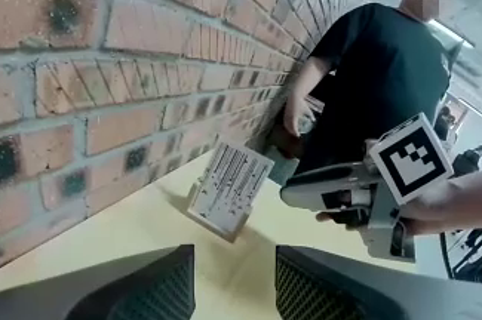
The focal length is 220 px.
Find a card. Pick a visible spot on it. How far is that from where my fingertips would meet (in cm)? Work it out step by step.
Where the fingertips would meet: pixel (246, 244), depth ≈ 11.0 cm
Card: pixel (232, 190), depth ≈ 34.0 cm
Forward = object depth - fingertip depth = 34.0 - 11.0 = 23.0 cm
Right of the fingertips ≈ -0.6 cm
Down from the fingertips ≈ 2.2 cm
Distance = √(forward² + right² + down²) = √(23.0² + (-0.6)² + 2.2²) = 23.1 cm
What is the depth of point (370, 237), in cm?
22.5
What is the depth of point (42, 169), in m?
0.180
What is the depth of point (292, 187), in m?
0.282
